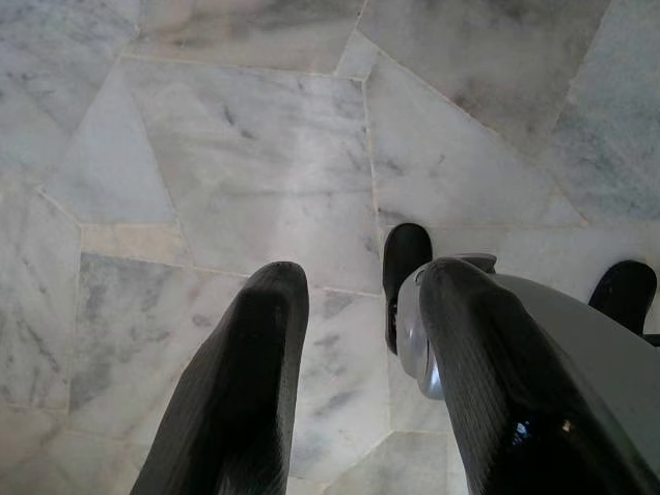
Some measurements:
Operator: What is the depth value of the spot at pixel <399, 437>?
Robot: It's 68.6 centimeters away.
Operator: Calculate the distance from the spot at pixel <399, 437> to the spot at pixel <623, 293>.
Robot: roughly 40.6 centimeters
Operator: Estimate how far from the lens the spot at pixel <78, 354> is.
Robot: 74.6 centimeters from the camera.
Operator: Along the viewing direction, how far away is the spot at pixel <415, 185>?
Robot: Maybe 63.4 centimeters.
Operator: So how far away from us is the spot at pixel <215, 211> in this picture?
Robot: It's roughly 68.1 centimeters from the lens.
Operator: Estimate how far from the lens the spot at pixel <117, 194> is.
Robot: Looks like 70.2 centimeters.
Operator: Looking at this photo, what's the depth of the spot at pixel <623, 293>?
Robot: It's roughly 59.8 centimeters from the lens.
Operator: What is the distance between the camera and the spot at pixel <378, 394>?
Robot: Approximately 67.9 centimeters.
